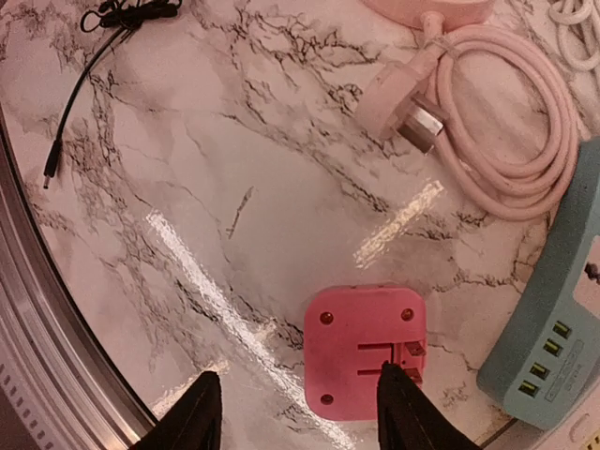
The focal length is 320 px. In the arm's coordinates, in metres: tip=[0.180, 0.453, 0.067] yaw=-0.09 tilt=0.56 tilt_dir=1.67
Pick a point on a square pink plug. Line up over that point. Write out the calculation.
Square pink plug: at (362, 351)
Going straight down, the gripper lands at: (306, 347)
Error right in the picture ≈ 0.025 m
Error up in the picture ≈ -0.002 m
Picture right, in the arm's axes = (cos(yaw), sin(yaw)) = (cos(-0.09), sin(-0.09)) = (0.996, -0.090)
Picture up, in the arm's axes = (-sin(yaw), cos(yaw)) = (0.090, 0.996)
Move = error right * picture right + error up * picture up = 0.025 * (0.996, -0.090) + (-0.002) * (0.090, 0.996) = (0.025, -0.004) m
Target = tip + move = (0.180, 0.453) + (0.025, -0.004) = (0.205, 0.449) m
Length of the move = sqrt(0.025^2 + (-0.004)^2) = 0.025 m
Already lined up (within 0.02 m)? 0.025 >= 0.02, so no
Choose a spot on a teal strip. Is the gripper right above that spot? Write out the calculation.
Teal strip: at (554, 309)
Going straight down, the gripper lands at: (306, 347)
Error right in the picture ≈ 0.115 m
Error up in the picture ≈ 0.012 m
Picture right, in the arm's axes = (cos(yaw), sin(yaw)) = (cos(-0.09), sin(-0.09)) = (0.996, -0.090)
Picture up, in the arm's axes = (-sin(yaw), cos(yaw)) = (0.090, 0.996)
Move = error right * picture right + error up * picture up = 0.115 * (0.996, -0.090) + 0.012 * (0.090, 0.996) = (0.116, 0.002) m
Target = tip + move = (0.180, 0.453) + (0.116, 0.002) = (0.296, 0.455) m
Length of the move = sqrt(0.116^2 + 0.002^2) = 0.116 m
Lined up (within 0.02 m)? 0.116 >= 0.02, so no
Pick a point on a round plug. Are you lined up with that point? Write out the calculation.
Round plug: at (399, 103)
Going straight down, the gripper lands at: (306, 347)
Error right in the picture ≈ 0.042 m
Error up in the picture ≈ 0.101 m
Picture right, in the arm's axes = (cos(yaw), sin(yaw)) = (cos(-0.09), sin(-0.09)) = (0.996, -0.090)
Picture up, in the arm's axes = (-sin(yaw), cos(yaw)) = (0.090, 0.996)
Move = error right * picture right + error up * picture up = 0.042 * (0.996, -0.090) + 0.101 * (0.090, 0.996) = (0.051, 0.097) m
Target = tip + move = (0.180, 0.453) + (0.051, 0.097) = (0.231, 0.550) m
Length of the move = sqrt(0.051^2 + 0.097^2) = 0.110 m
Lined up (within 0.02 m)? 0.110 >= 0.02, so no
